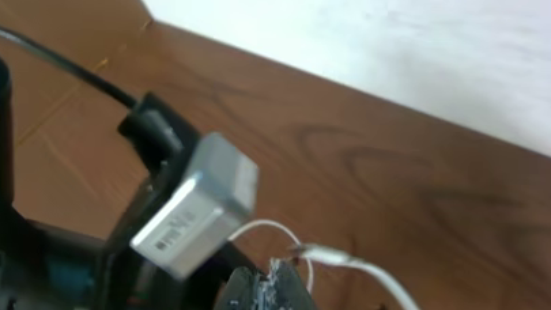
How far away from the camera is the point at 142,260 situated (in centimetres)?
17.0

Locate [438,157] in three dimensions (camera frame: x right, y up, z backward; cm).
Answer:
(19.5, -0.2, -54.0)

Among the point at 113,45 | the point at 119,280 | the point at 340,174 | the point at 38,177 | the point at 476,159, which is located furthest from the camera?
the point at 113,45

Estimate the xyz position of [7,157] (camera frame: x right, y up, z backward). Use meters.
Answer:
(-0.105, -0.001, -0.167)

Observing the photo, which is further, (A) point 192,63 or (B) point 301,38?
(A) point 192,63

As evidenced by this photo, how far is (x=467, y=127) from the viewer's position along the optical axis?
0.549m

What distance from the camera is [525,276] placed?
43.4 centimetres

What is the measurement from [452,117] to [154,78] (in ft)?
1.786

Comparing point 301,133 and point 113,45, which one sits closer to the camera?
point 301,133

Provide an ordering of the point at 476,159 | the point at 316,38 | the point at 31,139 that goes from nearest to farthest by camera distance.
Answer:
the point at 476,159 → the point at 316,38 → the point at 31,139

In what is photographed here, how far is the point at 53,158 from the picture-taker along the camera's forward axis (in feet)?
2.618

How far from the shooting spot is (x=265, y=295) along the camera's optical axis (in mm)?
82

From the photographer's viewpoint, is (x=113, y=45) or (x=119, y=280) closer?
(x=119, y=280)

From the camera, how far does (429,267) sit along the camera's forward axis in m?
0.468

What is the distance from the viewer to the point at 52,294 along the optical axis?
0.582 ft

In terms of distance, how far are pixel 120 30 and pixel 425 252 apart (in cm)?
76.5

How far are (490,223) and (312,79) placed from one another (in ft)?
1.095

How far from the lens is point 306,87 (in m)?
0.684

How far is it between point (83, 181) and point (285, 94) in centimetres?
37.0

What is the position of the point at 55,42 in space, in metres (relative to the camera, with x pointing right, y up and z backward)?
(-0.436, 0.222, -0.846)

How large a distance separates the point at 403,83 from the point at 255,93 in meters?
0.247

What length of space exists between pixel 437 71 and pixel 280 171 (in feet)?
0.767

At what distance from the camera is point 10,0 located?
30.08 inches
